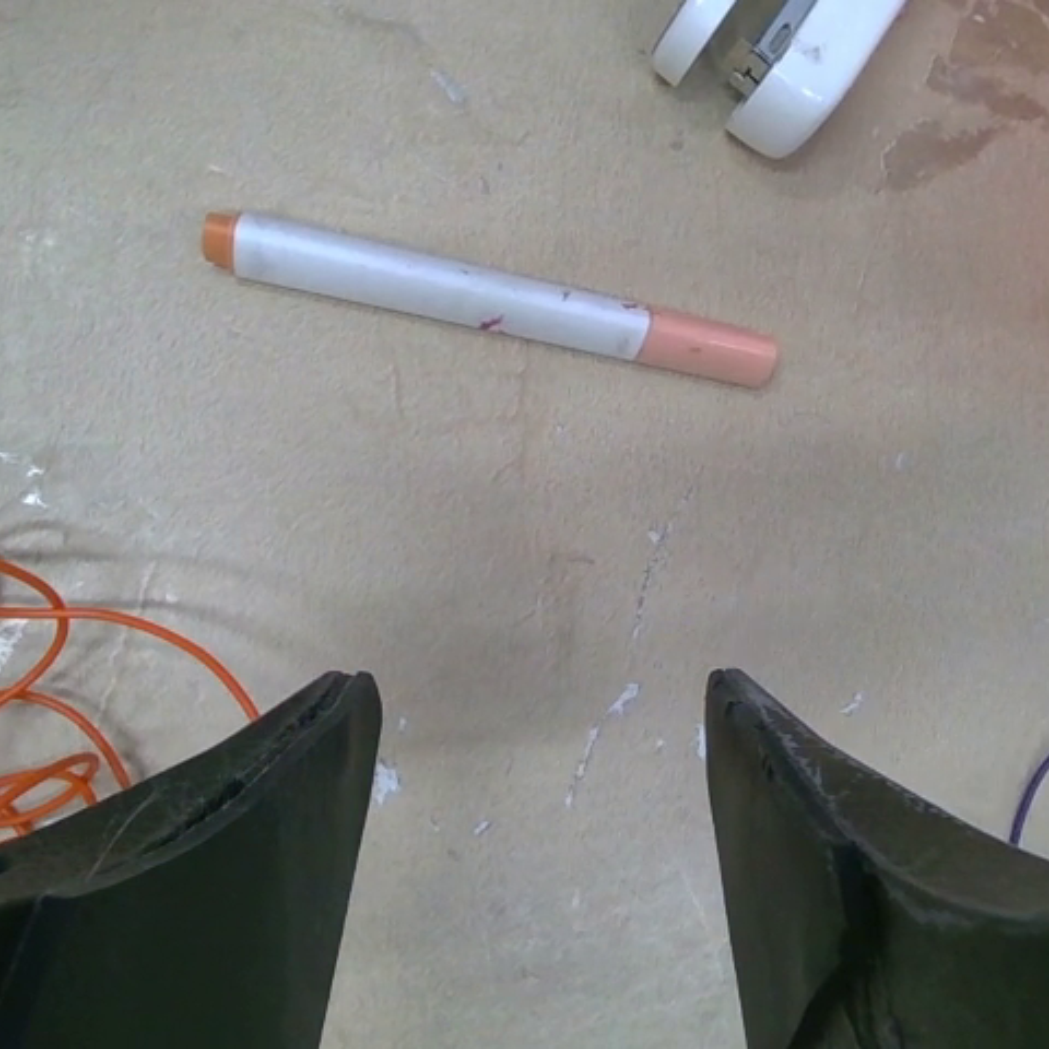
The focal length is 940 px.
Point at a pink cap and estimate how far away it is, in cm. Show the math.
Location: (704, 348)
Opposite edges: (647, 335), (774, 365)
Span in the image = √((774 − 647)² + (365 − 335)²) = 130 px
Real span ≈ 3.0 cm
Distance from the camera = focal length × real span / span in the image = 940 × 3.0 / 130 = 21.7 cm
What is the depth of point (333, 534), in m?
0.198
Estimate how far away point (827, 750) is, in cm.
10.7
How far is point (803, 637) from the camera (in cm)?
21.9
